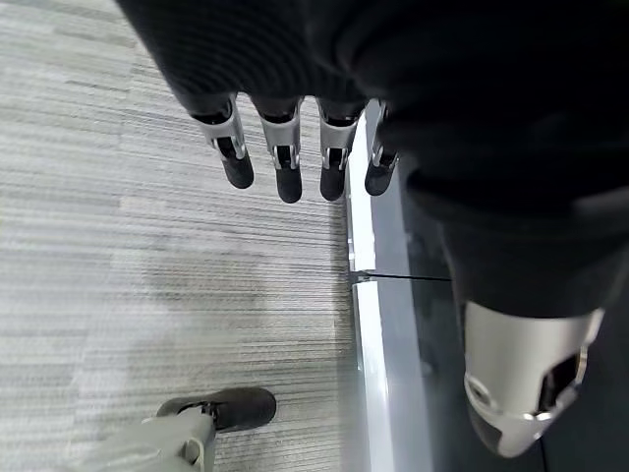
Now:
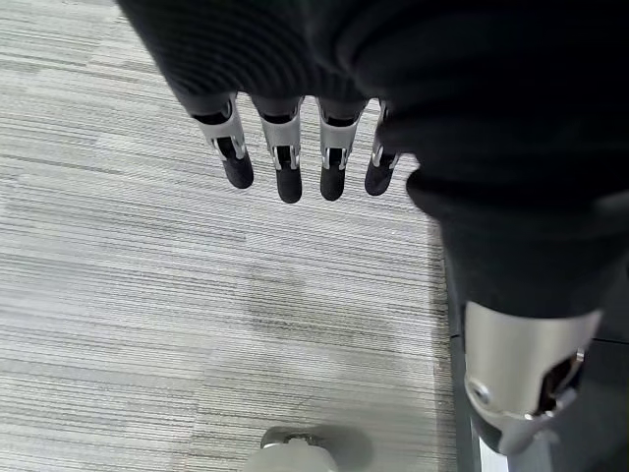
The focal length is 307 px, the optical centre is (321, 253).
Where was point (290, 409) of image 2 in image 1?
[189, 379]
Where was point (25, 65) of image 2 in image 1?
out of view
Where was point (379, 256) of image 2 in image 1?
[281, 216]
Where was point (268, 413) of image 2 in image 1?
[164, 387]
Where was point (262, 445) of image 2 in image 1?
[161, 419]
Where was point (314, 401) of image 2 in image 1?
[216, 368]
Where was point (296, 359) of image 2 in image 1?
[193, 329]
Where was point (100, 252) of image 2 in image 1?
out of view
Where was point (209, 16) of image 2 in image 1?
on the gripper
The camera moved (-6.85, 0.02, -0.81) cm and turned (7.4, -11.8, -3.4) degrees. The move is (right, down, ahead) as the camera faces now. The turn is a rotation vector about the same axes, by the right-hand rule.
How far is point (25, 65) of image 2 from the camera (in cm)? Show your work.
In image 1: out of view, so can't triangulate
Depth: about 68.6 cm
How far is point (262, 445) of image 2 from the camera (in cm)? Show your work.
In image 1: (161, 419)
Lens distortion: small
Corrected for the turn = (161, 419) rotated by (-7.4, 11.8, 3.4) degrees = (215, 449)
Parallax in x = 215 - 262 = -47 px
Pixels from centre = 215 - 321 = -106 px
Depth = (focal length * move right - pixels from centre * move ahead) / parallax = (307 * (-6.85) - (-106) * (-0.81)) / (-47) = (-2102.95 - 85.86) / (-47) = -2188.81 / (-47) = 46.6 cm
